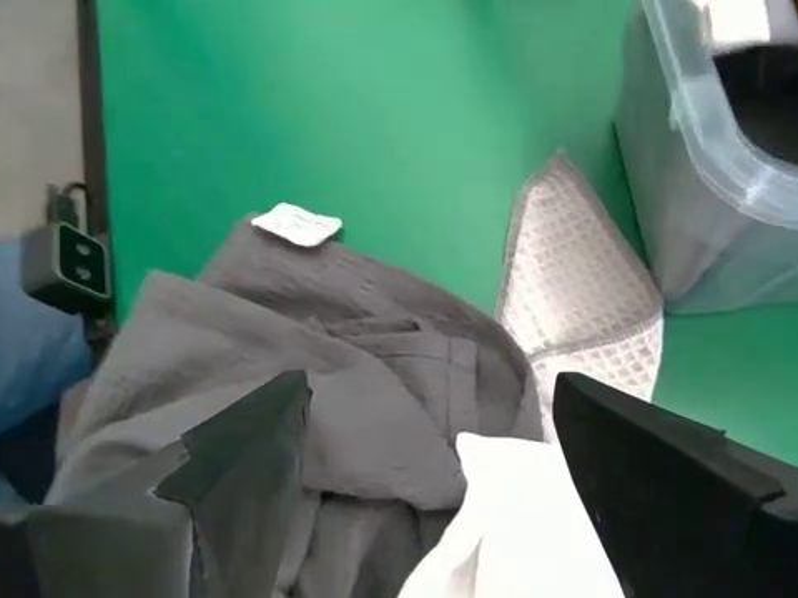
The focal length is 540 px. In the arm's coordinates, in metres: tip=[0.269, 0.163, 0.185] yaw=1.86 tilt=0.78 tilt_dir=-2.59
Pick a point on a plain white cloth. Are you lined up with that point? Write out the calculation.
Plain white cloth: pixel (501, 515)
Where the gripper would land if it went straight down: (490, 462)
Error right in the picture ≈ 0.004 m
Error up in the picture ≈ -0.022 m
Picture right, in the arm's axes = (cos(yaw), sin(yaw)) = (cos(1.86), sin(1.86)) = (-0.285, 0.958)
Picture up, in the arm's axes = (-sin(yaw), cos(yaw)) = (-0.958, -0.285)
Move = error right × picture right + error up × picture up = 0.004 × (-0.285, 0.958) + (-0.022) × (-0.958, -0.285) = (0.020, 0.010) m
New position = tip + move = (0.269, 0.163) + (0.020, 0.010) = (0.289, 0.173) m
Distance to move = √(0.020² + 0.010²) = 0.022 m
Lined up (within 0.02 m)? 0.022 ≥ 0.02, so no
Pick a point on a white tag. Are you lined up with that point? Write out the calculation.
White tag: pixel (296, 225)
Where the gripper would land if it went straight down: (490, 462)
Error right in the picture ≈ -0.113 m
Error up in the picture ≈ 0.152 m
Picture right, in the arm's axes = (cos(yaw), sin(yaw)) = (cos(1.86), sin(1.86)) = (-0.285, 0.958)
Picture up, in the arm's axes = (-sin(yaw), cos(yaw)) = (-0.958, -0.285)
Move = error right × picture right + error up × picture up = -0.113 × (-0.285, 0.958) + 0.152 × (-0.958, -0.285) = (-0.113, -0.152) m
New position = tip + move = (0.269, 0.163) + (-0.113, -0.152) = (0.156, 0.011) m
Distance to move = √((-0.113)² + (-0.152)²) = 0.189 m
Lined up (within 0.02 m)? 0.189 ≥ 0.02, so no
